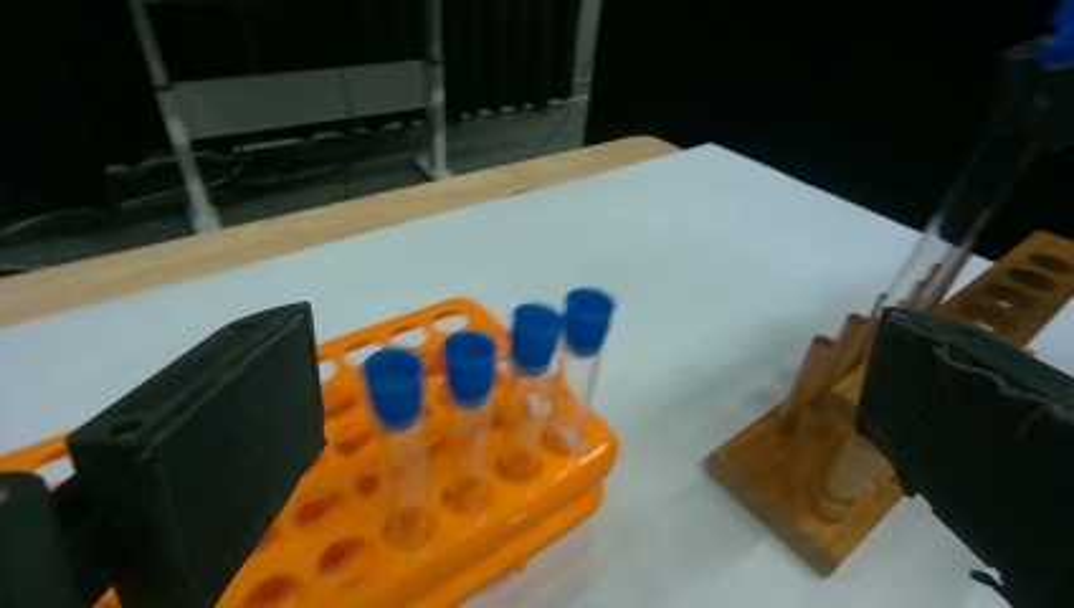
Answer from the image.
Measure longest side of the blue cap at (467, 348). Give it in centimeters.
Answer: 2.1 centimeters.
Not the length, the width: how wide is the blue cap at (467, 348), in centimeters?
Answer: 1.3 centimeters.
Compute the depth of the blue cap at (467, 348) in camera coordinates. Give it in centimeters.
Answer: 15.8 centimeters.
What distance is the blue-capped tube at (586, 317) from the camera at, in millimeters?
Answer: 173 millimeters.
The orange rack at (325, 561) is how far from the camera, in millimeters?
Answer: 177 millimeters.
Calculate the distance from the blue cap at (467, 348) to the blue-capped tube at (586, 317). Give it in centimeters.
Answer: 3.9 centimeters.
